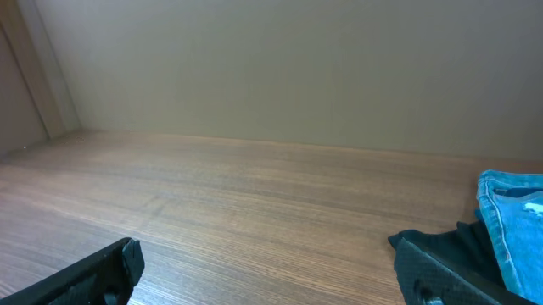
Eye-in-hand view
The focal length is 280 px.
Exercise: find the lateral displacement from the fingertips to the dark cloth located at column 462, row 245. Use a full sentence.
Answer: The TCP must translate sideways to align with the dark cloth, by 23.0 cm to the right.
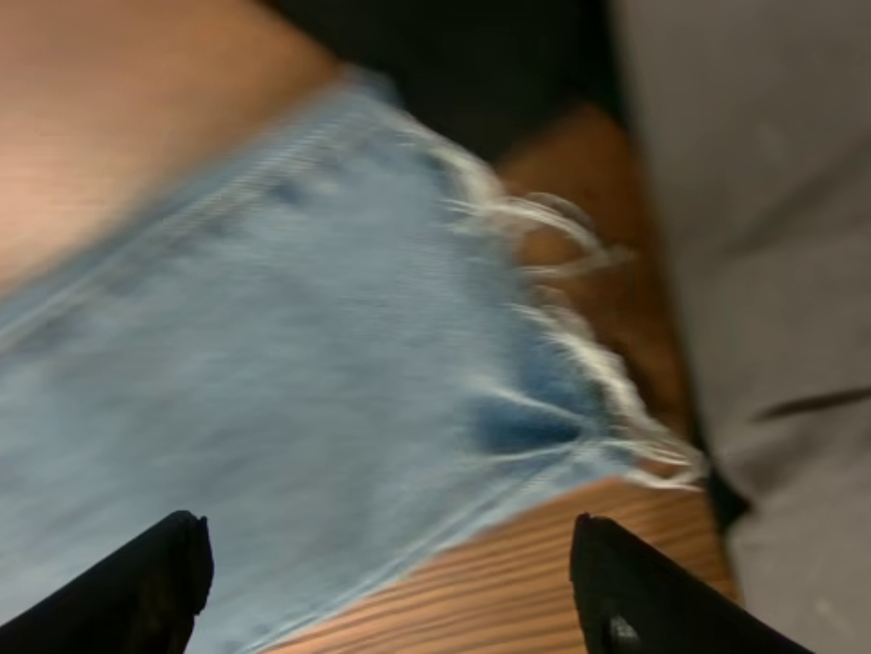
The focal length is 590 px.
Exercise: find the lateral displacement from the fingertips to the light blue denim jeans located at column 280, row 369. Use a full sentence.
Answer: The TCP must translate sideways to align with the light blue denim jeans, by 3.2 cm to the left.
